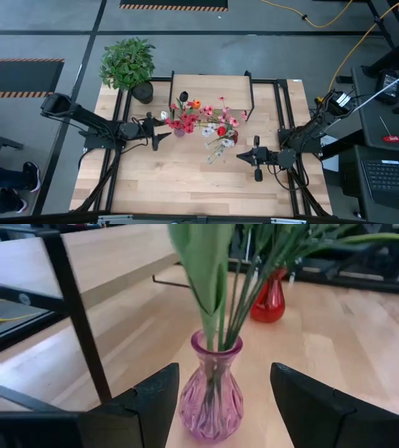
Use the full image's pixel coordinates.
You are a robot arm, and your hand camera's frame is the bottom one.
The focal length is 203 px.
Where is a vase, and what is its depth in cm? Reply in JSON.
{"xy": [212, 392], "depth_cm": 16.3}
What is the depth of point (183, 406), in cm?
18.3
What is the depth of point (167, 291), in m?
0.513
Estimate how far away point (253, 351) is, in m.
0.324
